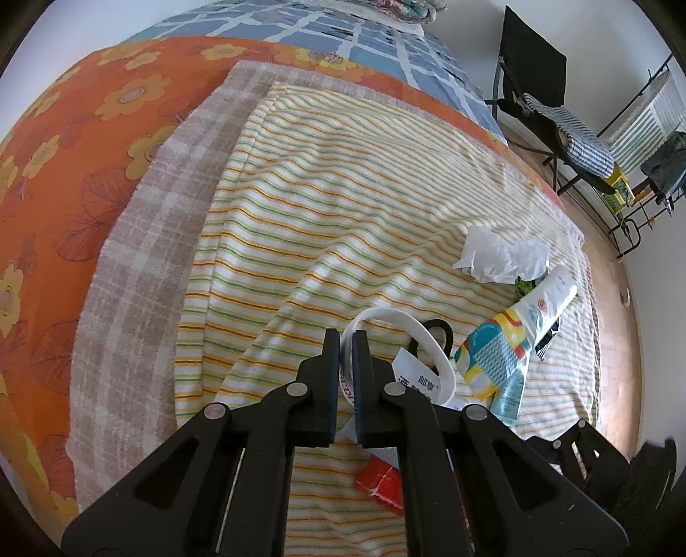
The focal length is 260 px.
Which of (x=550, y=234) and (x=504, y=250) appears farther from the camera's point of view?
(x=550, y=234)

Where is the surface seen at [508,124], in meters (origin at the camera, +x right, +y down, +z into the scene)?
(1.092, -0.974, 1.303)

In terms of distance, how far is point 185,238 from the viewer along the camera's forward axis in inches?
5.46

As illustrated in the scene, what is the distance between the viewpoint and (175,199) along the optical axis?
5.72 inches

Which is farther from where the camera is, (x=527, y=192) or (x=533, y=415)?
(x=527, y=192)

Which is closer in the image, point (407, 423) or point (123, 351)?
point (407, 423)

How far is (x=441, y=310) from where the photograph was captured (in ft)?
0.57

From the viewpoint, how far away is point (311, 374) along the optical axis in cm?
8.8

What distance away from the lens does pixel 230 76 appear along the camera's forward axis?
207 millimetres

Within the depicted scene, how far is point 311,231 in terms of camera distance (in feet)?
0.54

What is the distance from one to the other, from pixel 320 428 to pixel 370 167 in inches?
7.49

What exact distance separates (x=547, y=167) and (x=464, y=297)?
194.7cm

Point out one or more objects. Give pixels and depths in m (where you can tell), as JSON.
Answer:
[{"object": "striped cloth", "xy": [343, 214], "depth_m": 0.176}, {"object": "white paper band", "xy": [411, 330]}, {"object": "black chair", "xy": [540, 90]}, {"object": "crumpled tissue", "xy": [501, 255], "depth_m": 0.173}, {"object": "colourful white pouch", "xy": [514, 330], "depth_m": 0.154}, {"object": "rack", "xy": [635, 100]}]

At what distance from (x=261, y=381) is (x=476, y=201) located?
250 mm

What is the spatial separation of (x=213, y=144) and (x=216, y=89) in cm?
9.6

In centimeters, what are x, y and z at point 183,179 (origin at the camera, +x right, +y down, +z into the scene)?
(-11.2, -6.4, 15.2)

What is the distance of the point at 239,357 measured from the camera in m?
0.12

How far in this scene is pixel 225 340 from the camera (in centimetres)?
12.2
